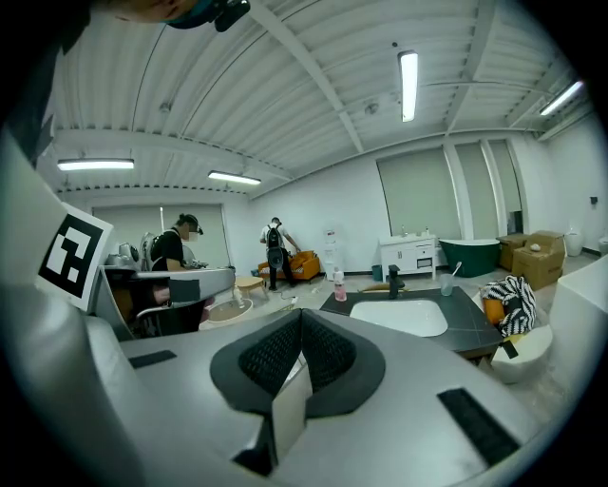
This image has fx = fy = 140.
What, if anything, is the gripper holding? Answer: The gripper does not appear to be holding any object.
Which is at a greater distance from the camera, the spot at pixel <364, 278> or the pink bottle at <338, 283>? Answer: the spot at pixel <364, 278>
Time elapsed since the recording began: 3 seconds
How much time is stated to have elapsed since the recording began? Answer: 3 seconds
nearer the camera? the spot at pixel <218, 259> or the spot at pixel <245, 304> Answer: the spot at pixel <245, 304>
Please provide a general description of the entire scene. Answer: The photo shows a bright indoor room with white walls, a white ribbed ceiling and strip lights, seen through a wide-angle lens above a gripper. A dark countertop with a white sink and a black faucet lies just ahead, while two people wearing caps are visible farther back on the left. An orange armchair, a white cabinet, a dark green bathtub and cardboard boxes stand around the room.
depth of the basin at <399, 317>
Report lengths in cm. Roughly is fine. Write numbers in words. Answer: fifty-five centimetres
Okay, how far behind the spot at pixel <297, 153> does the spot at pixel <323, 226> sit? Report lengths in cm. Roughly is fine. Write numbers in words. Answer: seventy-seven centimetres
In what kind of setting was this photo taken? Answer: It was taken in an indoor room furnished with sinks, a bathtub and other furniture.
